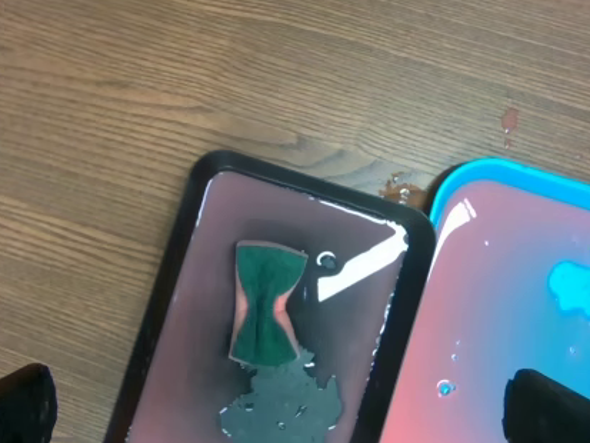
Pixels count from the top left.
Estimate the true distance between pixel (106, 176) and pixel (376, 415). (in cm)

Around 28.8 cm, point to point.

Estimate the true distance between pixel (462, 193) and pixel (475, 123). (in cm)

Around 6.1 cm, point to point.

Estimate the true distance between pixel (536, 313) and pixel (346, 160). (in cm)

Around 19.8 cm, point to point.

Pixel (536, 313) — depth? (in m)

0.380 m from the camera.

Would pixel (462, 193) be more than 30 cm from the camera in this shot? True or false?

true

